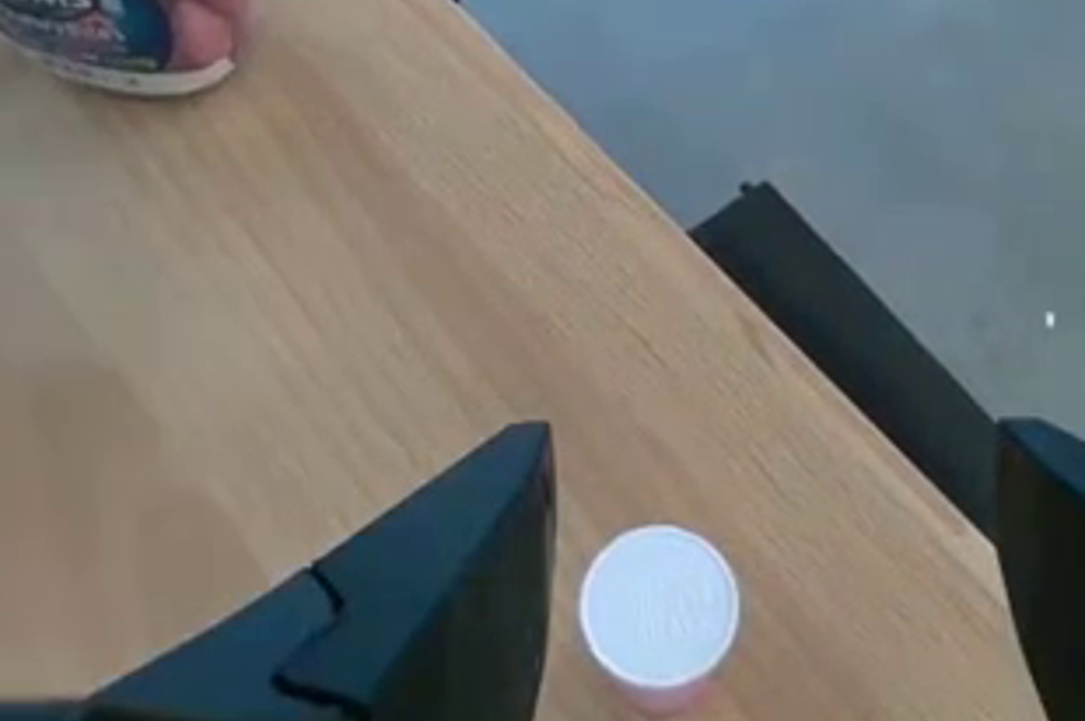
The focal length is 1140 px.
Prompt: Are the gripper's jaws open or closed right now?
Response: Open

Prompt: will need to grip the white cap near (663, 610), how wide is it
I need it in cm. Answer in JSON.
Response: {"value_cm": 2.7}

Prompt: i need the depth for the white cap near (663, 610)
I need it in cm. Answer in JSON.
Response: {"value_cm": 18.5}

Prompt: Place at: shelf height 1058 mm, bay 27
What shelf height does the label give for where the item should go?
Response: The label gives a shelf height of 1058 mm.

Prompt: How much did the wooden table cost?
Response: Can't tell from the photo

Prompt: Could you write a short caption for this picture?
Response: Dark gripper jaws reach toward a small round-topped item on a wooden table.

